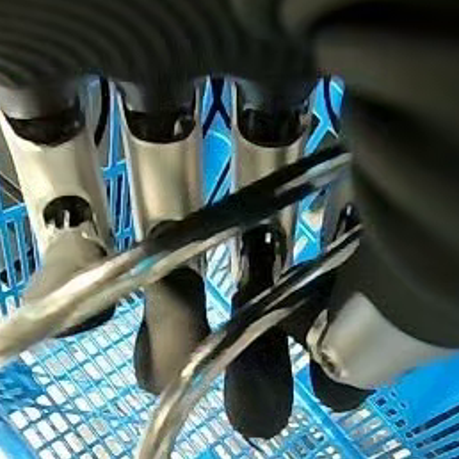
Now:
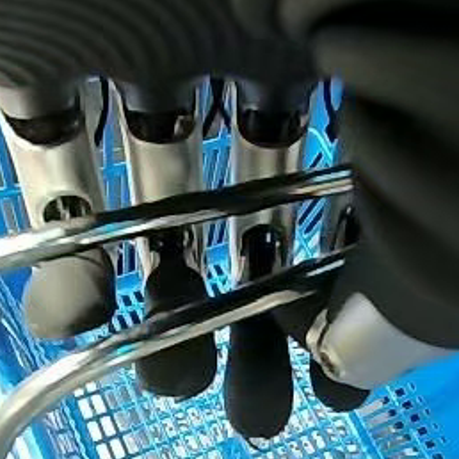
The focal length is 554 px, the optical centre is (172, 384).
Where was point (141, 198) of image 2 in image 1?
on the gripper
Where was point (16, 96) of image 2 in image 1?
on the gripper
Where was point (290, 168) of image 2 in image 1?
on the gripper
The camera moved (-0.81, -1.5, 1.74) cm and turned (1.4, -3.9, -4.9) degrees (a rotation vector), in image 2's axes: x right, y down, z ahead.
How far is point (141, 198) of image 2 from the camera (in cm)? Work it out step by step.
In image 1: it moves with the camera, so can't triangulate
Depth ~ 13.0 cm
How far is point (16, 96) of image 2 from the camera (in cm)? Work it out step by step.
In image 1: it moves with the camera, so can't triangulate
Depth ~ 9.0 cm
